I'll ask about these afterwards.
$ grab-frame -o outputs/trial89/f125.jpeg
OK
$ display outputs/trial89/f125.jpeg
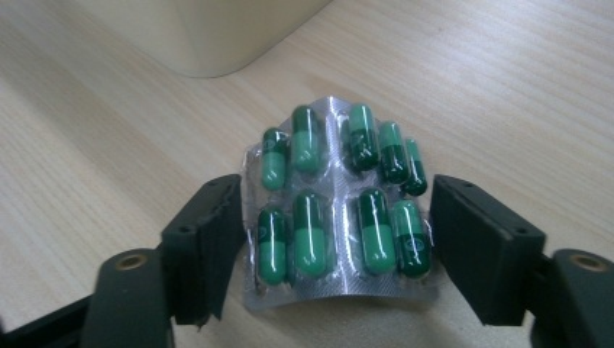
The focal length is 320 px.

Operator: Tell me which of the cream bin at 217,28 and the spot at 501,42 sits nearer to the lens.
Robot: the cream bin at 217,28
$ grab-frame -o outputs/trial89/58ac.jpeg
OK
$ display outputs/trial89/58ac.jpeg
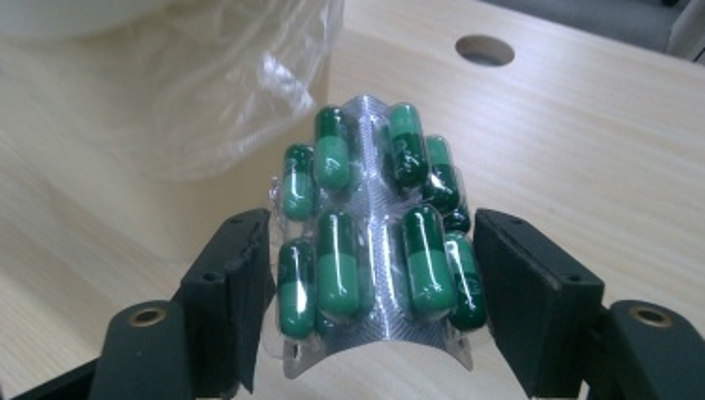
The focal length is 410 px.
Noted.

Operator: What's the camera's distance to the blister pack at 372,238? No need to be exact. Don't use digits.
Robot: nine centimetres
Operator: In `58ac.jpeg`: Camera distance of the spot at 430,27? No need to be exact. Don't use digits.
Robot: thirty-eight centimetres
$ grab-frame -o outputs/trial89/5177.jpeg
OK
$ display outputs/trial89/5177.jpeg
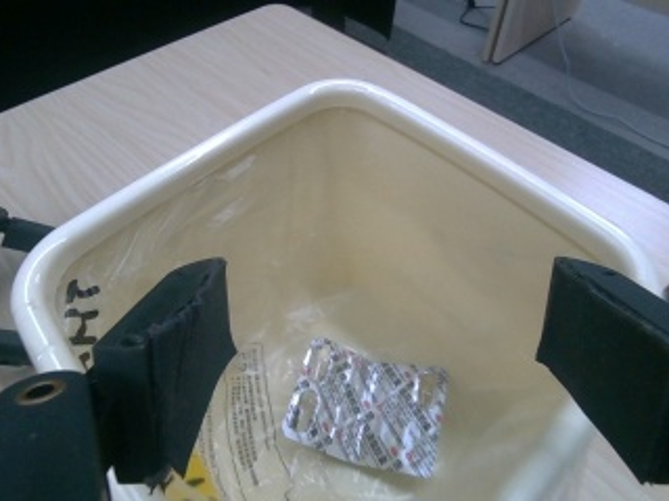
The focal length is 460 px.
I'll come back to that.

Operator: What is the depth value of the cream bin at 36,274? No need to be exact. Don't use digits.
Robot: fourteen centimetres
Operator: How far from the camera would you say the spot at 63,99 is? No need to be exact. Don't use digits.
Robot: forty-four centimetres
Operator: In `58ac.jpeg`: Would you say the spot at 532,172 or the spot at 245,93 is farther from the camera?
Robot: the spot at 532,172
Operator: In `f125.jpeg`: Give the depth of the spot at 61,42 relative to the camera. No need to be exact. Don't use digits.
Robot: fifteen centimetres
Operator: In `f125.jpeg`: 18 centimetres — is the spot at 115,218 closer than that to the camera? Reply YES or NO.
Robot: YES
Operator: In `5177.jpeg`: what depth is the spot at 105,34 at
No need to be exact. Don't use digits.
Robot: sixty-five centimetres
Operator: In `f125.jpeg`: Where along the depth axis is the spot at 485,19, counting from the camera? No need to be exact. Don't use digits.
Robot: sixteen centimetres
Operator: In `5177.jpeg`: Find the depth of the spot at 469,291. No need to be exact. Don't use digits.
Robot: twenty-one centimetres
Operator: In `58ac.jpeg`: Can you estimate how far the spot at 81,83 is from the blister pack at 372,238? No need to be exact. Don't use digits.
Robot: ten centimetres
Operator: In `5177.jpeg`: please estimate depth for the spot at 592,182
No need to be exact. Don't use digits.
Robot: thirty-seven centimetres
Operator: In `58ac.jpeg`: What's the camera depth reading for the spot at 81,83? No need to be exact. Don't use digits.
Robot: twelve centimetres
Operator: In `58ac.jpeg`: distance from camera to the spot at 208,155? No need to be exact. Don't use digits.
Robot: fifteen centimetres
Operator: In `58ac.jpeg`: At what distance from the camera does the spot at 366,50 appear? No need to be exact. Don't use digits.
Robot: thirty-five centimetres
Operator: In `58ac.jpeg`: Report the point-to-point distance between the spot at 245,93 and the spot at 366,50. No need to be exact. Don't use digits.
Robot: twenty-two centimetres
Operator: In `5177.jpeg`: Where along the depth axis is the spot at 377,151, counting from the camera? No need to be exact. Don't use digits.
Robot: twenty-one centimetres
